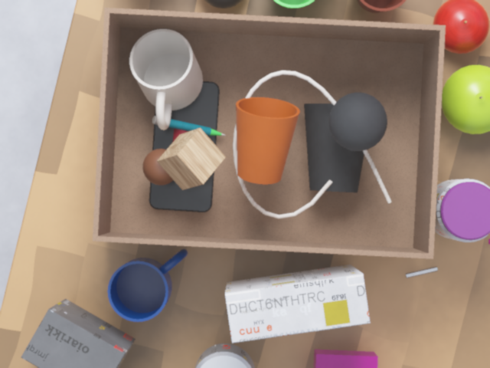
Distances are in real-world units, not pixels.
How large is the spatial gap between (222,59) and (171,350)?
360 mm

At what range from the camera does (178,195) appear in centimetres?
196.5

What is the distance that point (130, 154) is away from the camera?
1.974 meters

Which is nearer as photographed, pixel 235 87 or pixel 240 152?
pixel 240 152

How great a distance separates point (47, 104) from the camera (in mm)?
2610

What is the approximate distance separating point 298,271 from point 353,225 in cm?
8.7

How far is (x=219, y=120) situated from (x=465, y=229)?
341 millimetres

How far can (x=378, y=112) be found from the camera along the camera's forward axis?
5.988 feet

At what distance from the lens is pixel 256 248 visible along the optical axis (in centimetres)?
180.6

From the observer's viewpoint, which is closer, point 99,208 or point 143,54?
point 99,208

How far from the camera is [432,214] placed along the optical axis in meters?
1.807

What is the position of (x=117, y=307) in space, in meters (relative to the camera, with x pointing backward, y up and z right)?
(-1.895, -0.144, -0.149)

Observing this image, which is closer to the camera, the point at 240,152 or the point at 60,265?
the point at 240,152

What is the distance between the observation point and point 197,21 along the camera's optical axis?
6.082 feet

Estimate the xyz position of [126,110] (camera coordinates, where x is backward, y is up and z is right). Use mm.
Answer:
(-1974, 89, -144)

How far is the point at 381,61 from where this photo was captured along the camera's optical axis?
1974 millimetres

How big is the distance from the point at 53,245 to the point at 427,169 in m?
0.466
